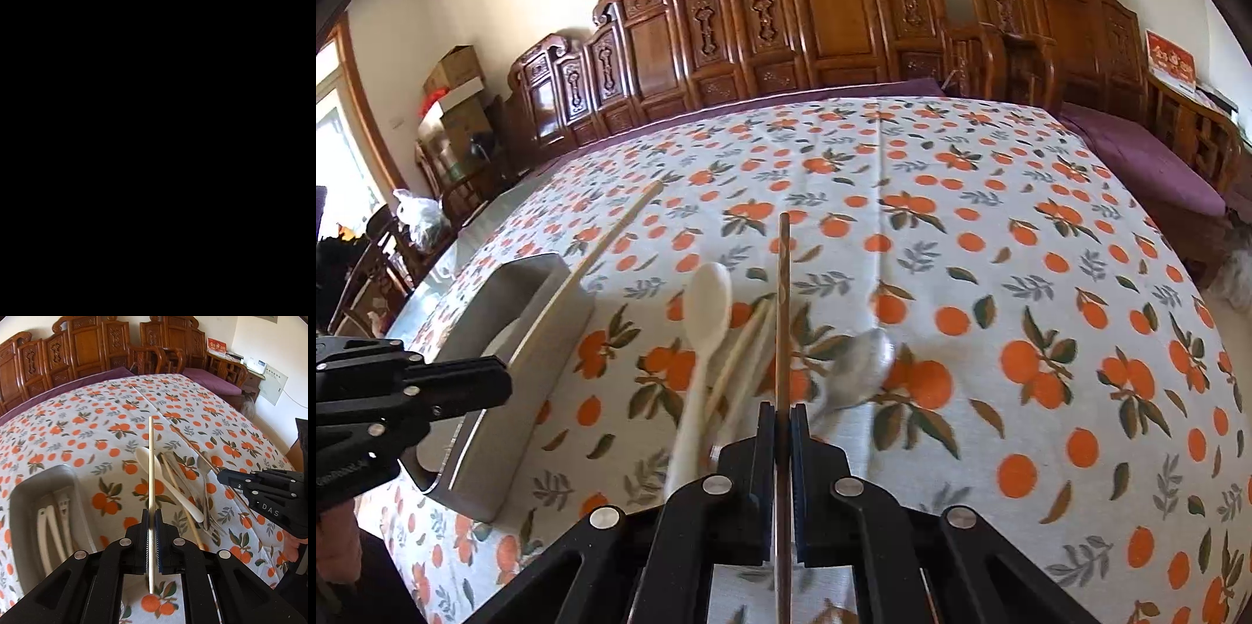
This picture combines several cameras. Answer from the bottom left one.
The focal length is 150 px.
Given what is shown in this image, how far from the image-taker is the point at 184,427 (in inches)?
12.92

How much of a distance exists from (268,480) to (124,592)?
0.24m

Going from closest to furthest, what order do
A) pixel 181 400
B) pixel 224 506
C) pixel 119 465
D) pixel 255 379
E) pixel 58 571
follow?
pixel 58 571 → pixel 224 506 → pixel 119 465 → pixel 181 400 → pixel 255 379

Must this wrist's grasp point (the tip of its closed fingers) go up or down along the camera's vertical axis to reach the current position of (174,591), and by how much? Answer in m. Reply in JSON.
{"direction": "down", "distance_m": 0.112}

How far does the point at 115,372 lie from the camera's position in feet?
2.91

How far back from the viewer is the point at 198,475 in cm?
24.6

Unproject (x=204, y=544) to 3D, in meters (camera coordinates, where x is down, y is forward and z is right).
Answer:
(0.104, 0.176, 0.071)

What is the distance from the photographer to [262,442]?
1.112 ft

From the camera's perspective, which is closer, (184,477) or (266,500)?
(266,500)

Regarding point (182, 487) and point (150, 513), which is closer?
point (150, 513)

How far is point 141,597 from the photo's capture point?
0.423 ft

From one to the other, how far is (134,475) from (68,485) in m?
0.11

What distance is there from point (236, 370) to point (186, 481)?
1.35 m

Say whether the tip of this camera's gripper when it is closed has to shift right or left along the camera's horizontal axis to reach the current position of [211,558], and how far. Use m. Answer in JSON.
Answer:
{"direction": "right", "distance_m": 0.036}

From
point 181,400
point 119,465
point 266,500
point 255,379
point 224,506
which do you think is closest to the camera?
point 266,500

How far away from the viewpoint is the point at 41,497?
19.1 centimetres

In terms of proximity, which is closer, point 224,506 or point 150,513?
point 150,513

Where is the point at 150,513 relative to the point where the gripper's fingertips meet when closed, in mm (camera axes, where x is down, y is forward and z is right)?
(-5, -9, -1)

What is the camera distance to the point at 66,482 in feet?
0.66

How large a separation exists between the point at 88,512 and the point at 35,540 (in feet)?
0.35

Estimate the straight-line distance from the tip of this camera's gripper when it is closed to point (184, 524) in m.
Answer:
0.09

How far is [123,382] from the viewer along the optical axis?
49.2 cm

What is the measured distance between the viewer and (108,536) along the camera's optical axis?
0.17 metres

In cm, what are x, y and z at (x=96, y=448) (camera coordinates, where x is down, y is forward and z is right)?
(-4.3, 26.9, -11.2)

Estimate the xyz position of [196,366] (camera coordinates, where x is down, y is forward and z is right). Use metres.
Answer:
(-1.078, 1.179, 0.434)

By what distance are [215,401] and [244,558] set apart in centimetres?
48.7

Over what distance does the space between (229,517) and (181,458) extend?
13.6 cm
